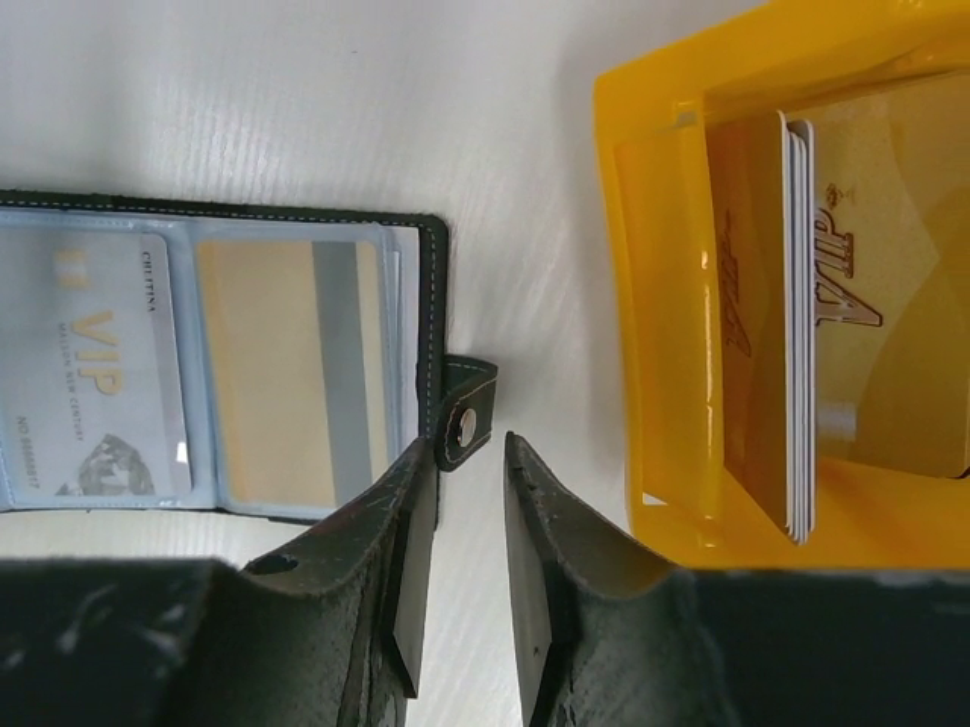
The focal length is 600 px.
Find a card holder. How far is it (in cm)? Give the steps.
Location: (278, 374)
Endpoints: (239, 512), (250, 206)
Span in the image = √((250 - 239)² + (512 - 206)²) = 306 px
Actual span ≈ 10.0 cm
Depth = focal length · actual span / span in the image = 600 · 10.0 / 306 = 19.6 cm
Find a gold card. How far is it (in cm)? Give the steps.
Location: (890, 147)
Endpoints: (884, 93), (884, 467)
Span in the image = 467 - 93 = 374 px
Actual span ≈ 8.6 cm
Depth = focal length · actual span / span in the image = 600 · 8.6 / 374 = 13.8 cm
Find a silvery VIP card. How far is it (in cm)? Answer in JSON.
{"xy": [93, 417], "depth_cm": 20.0}
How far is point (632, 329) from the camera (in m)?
0.143
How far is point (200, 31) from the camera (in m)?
0.164
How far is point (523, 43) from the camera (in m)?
0.156
